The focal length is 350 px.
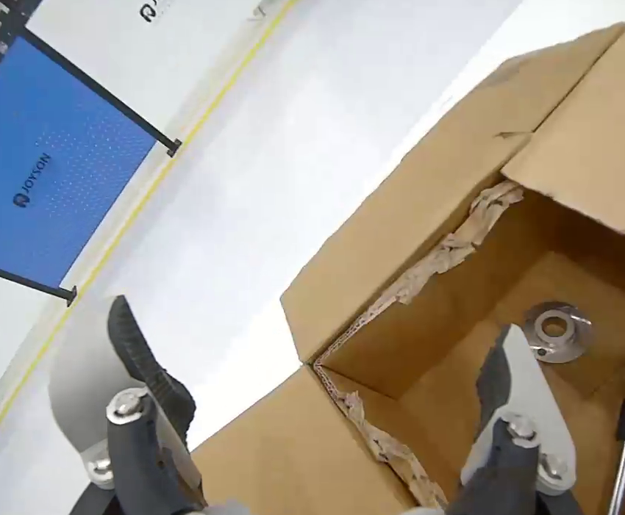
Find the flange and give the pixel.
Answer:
(556, 328)

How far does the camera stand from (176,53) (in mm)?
2418

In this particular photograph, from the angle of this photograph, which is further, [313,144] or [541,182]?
[313,144]

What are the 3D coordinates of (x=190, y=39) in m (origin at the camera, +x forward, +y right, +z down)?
(2.423, -0.780, -1.396)

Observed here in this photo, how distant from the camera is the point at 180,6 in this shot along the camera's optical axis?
2.320m

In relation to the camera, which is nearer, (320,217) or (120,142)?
(320,217)

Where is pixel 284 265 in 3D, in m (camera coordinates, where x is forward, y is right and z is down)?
(1.491, -0.115, 0.035)

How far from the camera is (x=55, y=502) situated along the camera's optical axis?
67.20 inches

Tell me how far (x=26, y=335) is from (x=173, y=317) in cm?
177.8

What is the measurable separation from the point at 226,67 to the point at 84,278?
6.065ft

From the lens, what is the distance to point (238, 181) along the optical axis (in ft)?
6.419

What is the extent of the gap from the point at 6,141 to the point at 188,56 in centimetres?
123.2

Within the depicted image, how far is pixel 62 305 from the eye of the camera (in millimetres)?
2695

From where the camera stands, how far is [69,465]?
5.865 feet

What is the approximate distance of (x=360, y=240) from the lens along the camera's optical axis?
28.9 centimetres

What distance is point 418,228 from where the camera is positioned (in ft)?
0.818

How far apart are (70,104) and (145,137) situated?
458 millimetres

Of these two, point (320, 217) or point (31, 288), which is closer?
point (320, 217)
